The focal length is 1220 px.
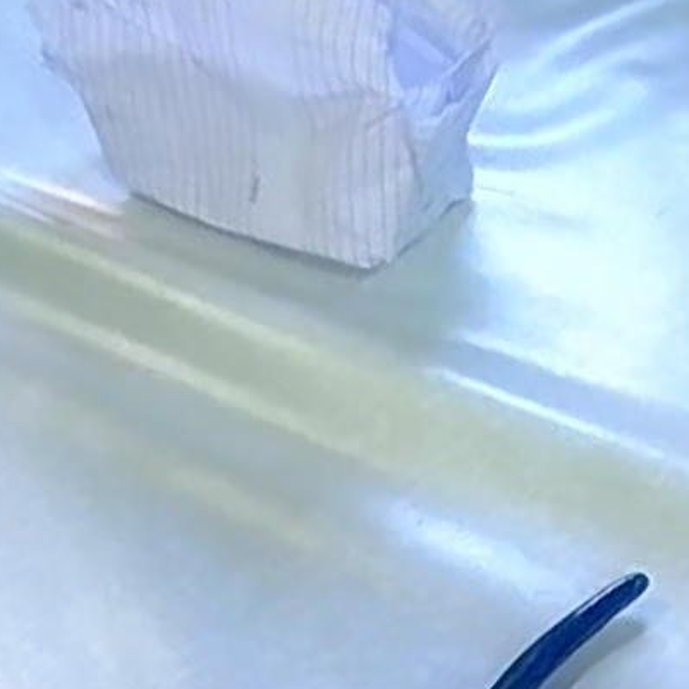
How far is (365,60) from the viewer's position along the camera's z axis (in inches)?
20.82

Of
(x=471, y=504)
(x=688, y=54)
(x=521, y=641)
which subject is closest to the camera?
(x=521, y=641)

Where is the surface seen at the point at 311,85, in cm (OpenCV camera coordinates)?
(-1.5, -11.7, 55.2)

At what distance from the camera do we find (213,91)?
0.597m

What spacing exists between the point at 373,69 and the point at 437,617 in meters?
0.233

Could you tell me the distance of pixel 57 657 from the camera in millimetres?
459

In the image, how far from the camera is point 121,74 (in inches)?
24.23

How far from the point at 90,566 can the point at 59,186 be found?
261 mm

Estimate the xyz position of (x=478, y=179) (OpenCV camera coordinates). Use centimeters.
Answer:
(7.2, -8.8, 65.5)

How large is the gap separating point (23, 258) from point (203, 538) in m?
0.218

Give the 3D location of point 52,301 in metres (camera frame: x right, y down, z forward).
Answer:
(-0.145, -0.021, 0.603)

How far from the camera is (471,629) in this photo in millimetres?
450

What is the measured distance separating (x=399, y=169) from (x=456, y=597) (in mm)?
203

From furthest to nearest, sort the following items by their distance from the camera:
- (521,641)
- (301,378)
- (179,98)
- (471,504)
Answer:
(179,98)
(301,378)
(471,504)
(521,641)

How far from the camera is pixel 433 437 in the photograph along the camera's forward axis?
20.31 inches

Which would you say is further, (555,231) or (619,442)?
(555,231)

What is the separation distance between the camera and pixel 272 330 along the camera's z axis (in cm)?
57.7

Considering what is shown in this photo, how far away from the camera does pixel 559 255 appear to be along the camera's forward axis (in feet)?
2.000

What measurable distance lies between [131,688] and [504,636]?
13.9 cm

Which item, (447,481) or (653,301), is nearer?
(447,481)

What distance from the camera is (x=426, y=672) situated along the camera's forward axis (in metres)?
0.438

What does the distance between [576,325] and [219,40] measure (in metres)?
0.215
